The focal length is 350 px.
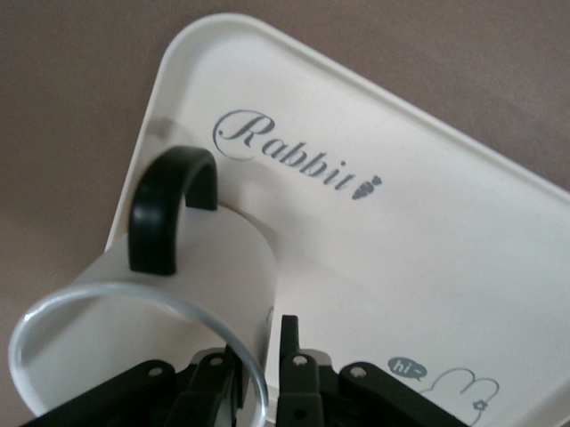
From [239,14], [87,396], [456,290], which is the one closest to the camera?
[87,396]

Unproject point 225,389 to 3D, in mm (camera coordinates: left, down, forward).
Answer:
(19, 53, 105)

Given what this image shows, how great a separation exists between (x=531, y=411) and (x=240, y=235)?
23.5 centimetres

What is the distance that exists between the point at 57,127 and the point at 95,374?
124mm

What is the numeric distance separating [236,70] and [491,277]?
17.5 centimetres

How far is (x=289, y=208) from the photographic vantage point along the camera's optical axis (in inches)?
7.23

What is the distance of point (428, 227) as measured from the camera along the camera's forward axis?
18.3 centimetres

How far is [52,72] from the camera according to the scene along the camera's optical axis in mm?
166

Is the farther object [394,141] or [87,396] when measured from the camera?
[394,141]

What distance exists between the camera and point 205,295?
112mm

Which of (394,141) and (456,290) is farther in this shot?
(456,290)

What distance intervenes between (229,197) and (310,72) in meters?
0.074

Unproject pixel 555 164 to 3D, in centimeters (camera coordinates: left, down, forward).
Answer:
(-13.0, -2.6, 16.7)

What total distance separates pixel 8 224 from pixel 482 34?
0.268 metres

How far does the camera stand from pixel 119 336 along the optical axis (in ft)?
0.535

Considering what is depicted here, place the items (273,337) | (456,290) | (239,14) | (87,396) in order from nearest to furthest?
(87,396), (239,14), (456,290), (273,337)

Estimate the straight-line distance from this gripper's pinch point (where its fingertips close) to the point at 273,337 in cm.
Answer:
5.9

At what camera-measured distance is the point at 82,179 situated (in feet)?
0.616

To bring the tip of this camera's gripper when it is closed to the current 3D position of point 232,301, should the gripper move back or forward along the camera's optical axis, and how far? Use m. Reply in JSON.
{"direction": "back", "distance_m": 0.044}

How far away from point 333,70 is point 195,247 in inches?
3.88

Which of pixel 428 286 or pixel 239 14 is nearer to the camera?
pixel 239 14

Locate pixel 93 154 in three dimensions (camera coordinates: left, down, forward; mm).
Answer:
(103, -33, 181)

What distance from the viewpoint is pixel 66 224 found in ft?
0.656

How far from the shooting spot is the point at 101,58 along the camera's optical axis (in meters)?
0.162

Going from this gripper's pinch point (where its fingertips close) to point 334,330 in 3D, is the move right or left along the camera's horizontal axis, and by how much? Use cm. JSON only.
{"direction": "right", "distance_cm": 3.9}

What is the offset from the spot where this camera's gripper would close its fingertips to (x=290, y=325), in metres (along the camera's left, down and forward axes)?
(-0.012, -0.015, -0.014)

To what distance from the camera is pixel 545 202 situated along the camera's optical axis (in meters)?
0.173
